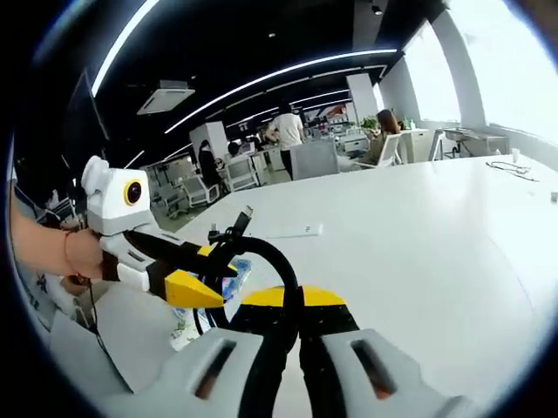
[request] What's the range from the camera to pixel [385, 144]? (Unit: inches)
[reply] 62.1
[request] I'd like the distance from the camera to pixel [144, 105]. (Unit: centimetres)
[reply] 218.3
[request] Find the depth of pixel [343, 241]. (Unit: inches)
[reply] 17.3
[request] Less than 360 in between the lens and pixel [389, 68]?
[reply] Yes.
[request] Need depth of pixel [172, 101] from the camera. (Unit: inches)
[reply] 105.4
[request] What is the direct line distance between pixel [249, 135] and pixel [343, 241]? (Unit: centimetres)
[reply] 376.0
